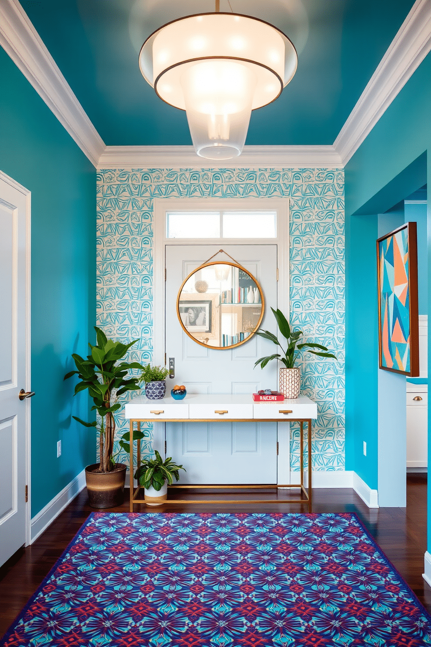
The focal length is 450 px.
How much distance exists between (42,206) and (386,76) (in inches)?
88.0

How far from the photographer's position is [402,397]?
11.1 ft

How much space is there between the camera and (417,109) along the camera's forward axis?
7.81 feet

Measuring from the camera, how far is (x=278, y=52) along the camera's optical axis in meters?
1.76

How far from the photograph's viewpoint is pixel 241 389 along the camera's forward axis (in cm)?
383

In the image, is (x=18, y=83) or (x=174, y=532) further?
(x=174, y=532)

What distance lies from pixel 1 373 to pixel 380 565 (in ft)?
7.54

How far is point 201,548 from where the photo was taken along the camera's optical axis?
2705 millimetres

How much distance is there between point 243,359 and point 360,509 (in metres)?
1.44

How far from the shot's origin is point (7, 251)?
240 centimetres

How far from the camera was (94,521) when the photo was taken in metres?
3.08

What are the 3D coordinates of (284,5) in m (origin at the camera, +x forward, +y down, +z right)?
(2.18, -1.54, 0.33)

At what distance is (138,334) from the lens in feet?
12.8

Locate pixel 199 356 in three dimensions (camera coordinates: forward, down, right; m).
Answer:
(3.85, 0.28, -0.14)

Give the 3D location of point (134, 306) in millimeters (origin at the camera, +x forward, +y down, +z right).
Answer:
(3893, -144, -702)

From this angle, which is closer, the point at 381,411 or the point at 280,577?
the point at 280,577

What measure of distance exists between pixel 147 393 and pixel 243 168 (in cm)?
207

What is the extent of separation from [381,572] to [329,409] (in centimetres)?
154

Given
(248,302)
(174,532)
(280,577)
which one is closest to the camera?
(280,577)

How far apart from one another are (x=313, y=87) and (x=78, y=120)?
1.66 meters

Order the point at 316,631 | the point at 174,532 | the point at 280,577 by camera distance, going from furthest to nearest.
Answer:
1. the point at 174,532
2. the point at 280,577
3. the point at 316,631

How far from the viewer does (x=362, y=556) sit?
2602 millimetres

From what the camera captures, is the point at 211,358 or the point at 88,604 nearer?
the point at 88,604
